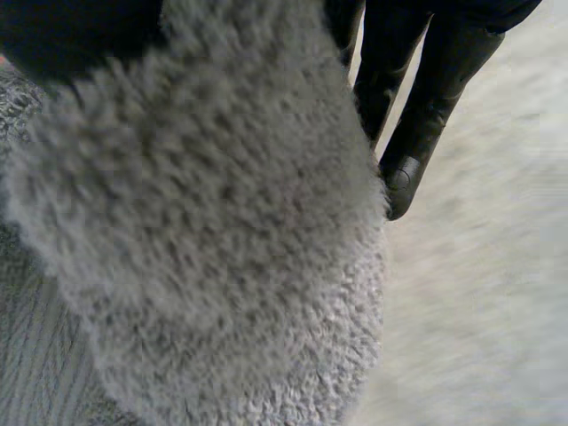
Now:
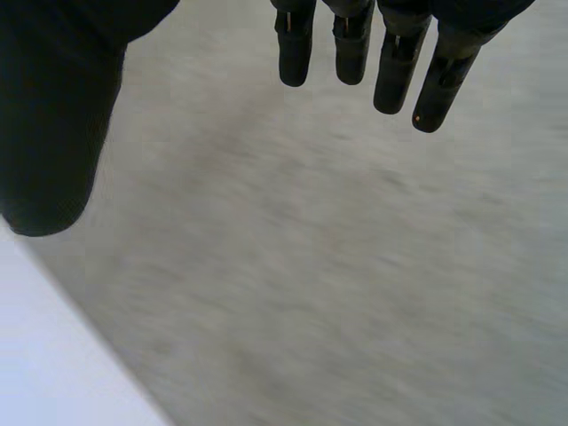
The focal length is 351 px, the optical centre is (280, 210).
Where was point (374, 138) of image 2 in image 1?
out of view
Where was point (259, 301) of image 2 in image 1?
[409, 318]
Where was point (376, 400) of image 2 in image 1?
out of view
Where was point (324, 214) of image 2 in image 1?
[503, 216]
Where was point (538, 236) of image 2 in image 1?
out of view
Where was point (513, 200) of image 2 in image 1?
out of view
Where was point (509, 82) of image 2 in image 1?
out of view
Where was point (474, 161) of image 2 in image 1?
out of view
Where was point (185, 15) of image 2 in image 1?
out of view
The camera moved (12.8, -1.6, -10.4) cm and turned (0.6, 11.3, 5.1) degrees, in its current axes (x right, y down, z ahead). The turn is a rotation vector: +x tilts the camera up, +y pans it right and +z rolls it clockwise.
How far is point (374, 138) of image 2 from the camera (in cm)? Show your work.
Same point in image 1: out of view, so can't triangulate
Depth by eye ≈ 65.9 cm
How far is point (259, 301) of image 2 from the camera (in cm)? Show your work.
Same point in image 1: (409, 318)
Lens distortion: small
With the camera's turn undone = (409, 318) rotated by (-0.6, -11.3, -5.1) degrees = (344, 308)
Parallax in x = 344 - 259 = 85 px
Pixels from centre = 344 - 280 = 64 px
Depth = (focal length · move right - pixels from centre · move ahead) / parallax = (351 · 12.8 - 64 · (-10.4)) / 85 = (4492.8 - (-665.6)) / 85 = 5158.4 / 85 = 60.7 cm
